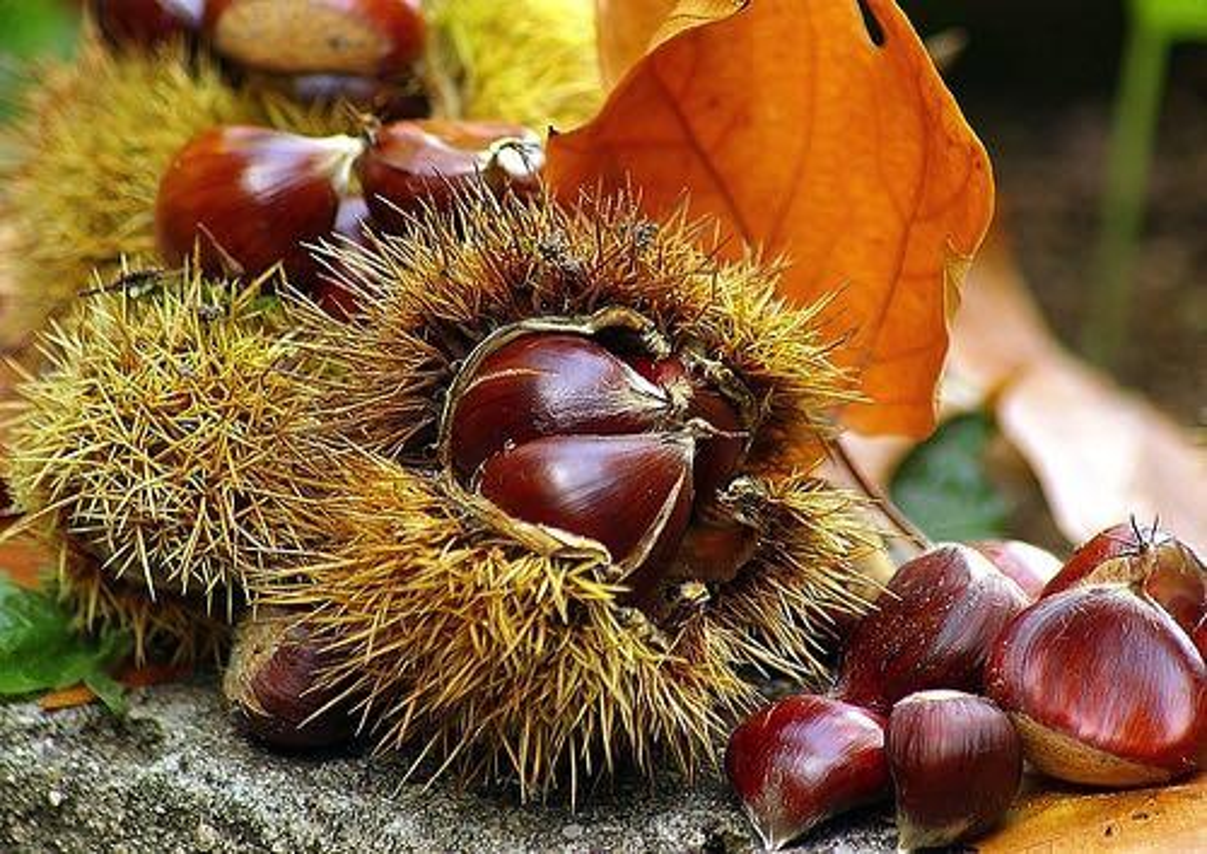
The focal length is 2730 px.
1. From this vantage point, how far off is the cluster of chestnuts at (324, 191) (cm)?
37.4 centimeters from the camera.
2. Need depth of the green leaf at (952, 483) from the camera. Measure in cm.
Around 44.9 centimeters.
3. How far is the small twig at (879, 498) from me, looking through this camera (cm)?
Somewhere near 37.4 centimeters.
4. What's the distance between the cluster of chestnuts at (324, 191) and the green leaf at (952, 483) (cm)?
Just about 12.8 centimeters.
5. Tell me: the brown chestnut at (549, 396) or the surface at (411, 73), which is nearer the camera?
The brown chestnut at (549, 396) is nearer.
